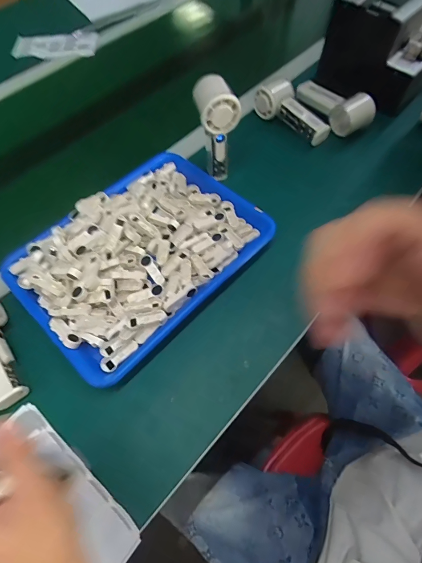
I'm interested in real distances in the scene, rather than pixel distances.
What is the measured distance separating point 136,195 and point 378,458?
1.777 feet

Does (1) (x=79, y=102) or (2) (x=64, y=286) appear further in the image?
(1) (x=79, y=102)

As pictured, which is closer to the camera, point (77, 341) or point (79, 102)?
point (77, 341)

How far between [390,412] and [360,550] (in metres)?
0.210

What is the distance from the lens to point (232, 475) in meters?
0.531

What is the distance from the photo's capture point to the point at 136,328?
421 mm

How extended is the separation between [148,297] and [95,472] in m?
0.209

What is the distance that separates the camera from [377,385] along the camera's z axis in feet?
1.894

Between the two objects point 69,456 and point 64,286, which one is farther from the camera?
point 64,286

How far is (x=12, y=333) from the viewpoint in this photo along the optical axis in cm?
44.5

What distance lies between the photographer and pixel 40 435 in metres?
0.379

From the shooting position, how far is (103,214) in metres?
0.485

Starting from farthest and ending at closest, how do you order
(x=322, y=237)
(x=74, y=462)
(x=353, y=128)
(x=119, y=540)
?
(x=353, y=128)
(x=74, y=462)
(x=119, y=540)
(x=322, y=237)

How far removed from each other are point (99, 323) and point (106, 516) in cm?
20.8

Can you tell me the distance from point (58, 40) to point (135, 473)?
37.71 inches

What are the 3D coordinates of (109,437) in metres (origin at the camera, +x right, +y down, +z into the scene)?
(-0.118, 0.182, 0.388)

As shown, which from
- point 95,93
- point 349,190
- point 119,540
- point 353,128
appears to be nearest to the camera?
point 119,540

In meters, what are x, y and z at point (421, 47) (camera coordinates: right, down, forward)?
(0.359, -0.399, 0.567)

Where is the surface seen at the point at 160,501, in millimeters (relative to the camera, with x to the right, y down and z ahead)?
(-54, 234, 354)

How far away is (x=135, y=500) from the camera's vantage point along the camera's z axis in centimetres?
35.3

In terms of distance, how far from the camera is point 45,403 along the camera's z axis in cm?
40.5

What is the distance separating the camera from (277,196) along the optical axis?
0.788 metres

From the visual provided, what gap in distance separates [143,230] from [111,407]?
0.243m
